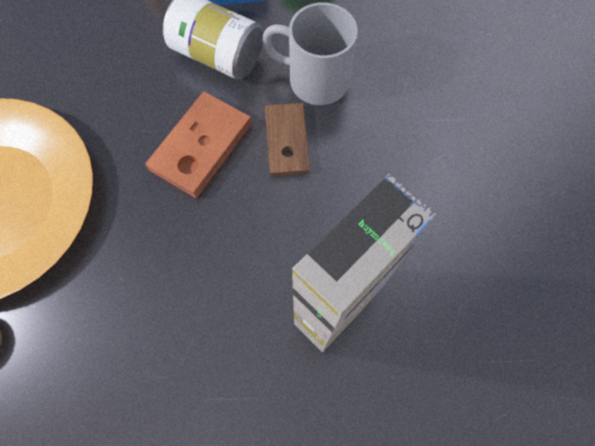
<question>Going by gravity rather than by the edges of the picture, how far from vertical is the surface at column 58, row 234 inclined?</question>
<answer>67 deg</answer>
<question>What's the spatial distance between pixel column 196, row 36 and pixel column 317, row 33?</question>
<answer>153 mm</answer>
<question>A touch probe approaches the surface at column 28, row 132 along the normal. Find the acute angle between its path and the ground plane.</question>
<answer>69 deg</answer>
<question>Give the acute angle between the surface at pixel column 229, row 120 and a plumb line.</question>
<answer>90 deg</answer>
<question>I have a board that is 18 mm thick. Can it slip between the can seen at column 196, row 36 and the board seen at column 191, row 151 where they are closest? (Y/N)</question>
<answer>Y</answer>
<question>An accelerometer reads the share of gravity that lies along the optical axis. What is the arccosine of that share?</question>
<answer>20 deg</answer>
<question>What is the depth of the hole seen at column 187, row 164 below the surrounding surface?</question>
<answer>13 mm</answer>
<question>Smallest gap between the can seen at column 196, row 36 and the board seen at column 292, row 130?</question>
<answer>49 mm</answer>
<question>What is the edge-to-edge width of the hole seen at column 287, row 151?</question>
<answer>16 mm</answer>
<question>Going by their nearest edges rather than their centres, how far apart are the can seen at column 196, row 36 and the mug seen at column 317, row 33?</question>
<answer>11 mm</answer>
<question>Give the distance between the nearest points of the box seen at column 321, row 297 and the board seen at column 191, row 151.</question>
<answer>193 mm</answer>
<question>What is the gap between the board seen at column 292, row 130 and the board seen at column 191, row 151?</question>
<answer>19 mm</answer>
